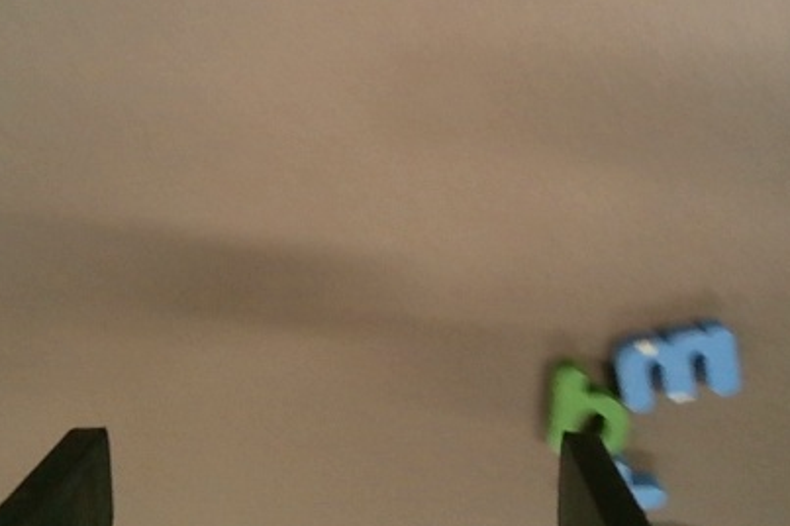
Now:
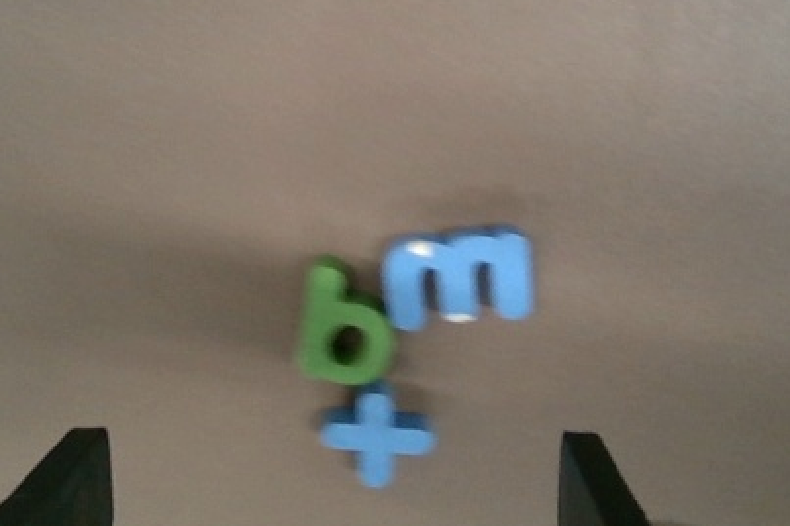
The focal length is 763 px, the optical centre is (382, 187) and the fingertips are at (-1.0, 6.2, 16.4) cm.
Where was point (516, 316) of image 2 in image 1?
[729, 394]
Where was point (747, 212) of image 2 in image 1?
out of view
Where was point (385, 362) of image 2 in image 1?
[624, 438]
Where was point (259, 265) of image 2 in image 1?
[506, 370]
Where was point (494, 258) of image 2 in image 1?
[708, 349]
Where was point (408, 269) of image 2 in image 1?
[637, 364]
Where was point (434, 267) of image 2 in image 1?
[658, 361]
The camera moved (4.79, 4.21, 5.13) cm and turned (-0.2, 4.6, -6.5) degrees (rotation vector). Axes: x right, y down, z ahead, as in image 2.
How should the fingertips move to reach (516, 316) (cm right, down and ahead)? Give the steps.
Same point in image 1: (729, 394)
Lens distortion: small
Without the rotation = (729, 394) rotated by (0.2, -4.6, 6.5) degrees = (633, 418)
Disparity in x = 633 − 516 = 117 px
Pixels from centre = 633 − 382 = 251 px
Depth = (focal length × move right − pixels from centre × move ahead) ÷ disparity = (763 × 4.79 − 251 × 5.13) ÷ 117 = (3654.77 − 1287.63) ÷ 117 = 2367.14 ÷ 117 = 20.2 cm
Right of the camera = (x − centre x) × depth ÷ focal length = (516 − 382) × 20.2 ÷ 763 = 3.5 cm
Down from the camera = (y − centre y) × depth ÷ focal length = (316 − 187) × 20.2 ÷ 763 = 3.4 cm
Offset = (right, down, depth) − fingertips = (3.5, 3.4, 20.2) − (-1.0, 6.2, 16.4) = (4.5, -2.8, 3.8) cm
Is that point where the fingertips would close? no
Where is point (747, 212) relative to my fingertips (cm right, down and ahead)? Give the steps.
Same point in image 1: out of view, so can't triangulate
Depth ≈ 19.7 cm
Right of the camera = (x − centre x) × depth ÷ focal length = (747 − 382) × 19.7 ÷ 763 = 9.4 cm
Down from the camera = (y − centre y) × depth ÷ focal length = (212 − 187) × 19.7 ÷ 763 = 0.6 cm
Offset = (right, down, depth) − fingertips = (9.4, 0.6, 19.7) − (-1.0, 6.2, 16.4) = (10.4, -5.6, 3.3) cm
Is that point where the fingertips would close? no
